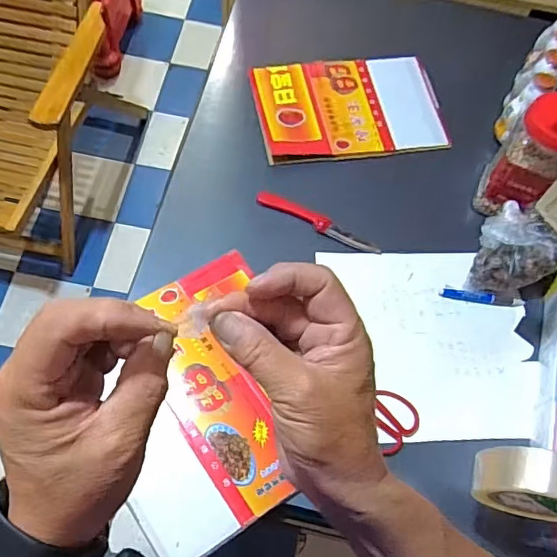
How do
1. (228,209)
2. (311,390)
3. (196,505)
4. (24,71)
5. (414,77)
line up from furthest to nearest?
1. (24,71)
2. (414,77)
3. (228,209)
4. (196,505)
5. (311,390)

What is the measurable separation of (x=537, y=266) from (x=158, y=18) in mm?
1939

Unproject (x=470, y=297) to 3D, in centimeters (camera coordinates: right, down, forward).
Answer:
(28.1, 3.7, 78.6)

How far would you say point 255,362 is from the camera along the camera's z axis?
0.253m

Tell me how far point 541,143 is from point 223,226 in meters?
0.454

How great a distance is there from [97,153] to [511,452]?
67.15 inches

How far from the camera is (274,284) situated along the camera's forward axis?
0.865 ft

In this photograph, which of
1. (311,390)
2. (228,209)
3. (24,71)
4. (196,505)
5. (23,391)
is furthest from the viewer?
(24,71)

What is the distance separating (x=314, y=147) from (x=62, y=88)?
71.8cm

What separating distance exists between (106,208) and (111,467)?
164.2cm

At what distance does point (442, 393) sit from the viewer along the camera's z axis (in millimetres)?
742

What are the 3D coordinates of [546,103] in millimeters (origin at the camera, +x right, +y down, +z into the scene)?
(360, -223, 776)

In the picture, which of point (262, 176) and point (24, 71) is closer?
point (262, 176)

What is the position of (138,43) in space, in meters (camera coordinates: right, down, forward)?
(-0.558, -0.883, 2.177)

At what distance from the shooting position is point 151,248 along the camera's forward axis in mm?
763

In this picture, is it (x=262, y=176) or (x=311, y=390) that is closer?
(x=311, y=390)

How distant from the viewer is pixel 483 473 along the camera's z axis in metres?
0.537

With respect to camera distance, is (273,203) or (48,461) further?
(273,203)

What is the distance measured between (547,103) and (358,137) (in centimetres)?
27.4

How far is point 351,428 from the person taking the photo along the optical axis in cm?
24.9

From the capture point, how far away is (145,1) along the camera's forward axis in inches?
88.60

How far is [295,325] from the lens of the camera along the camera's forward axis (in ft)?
0.915

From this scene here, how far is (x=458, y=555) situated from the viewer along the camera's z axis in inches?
10.62
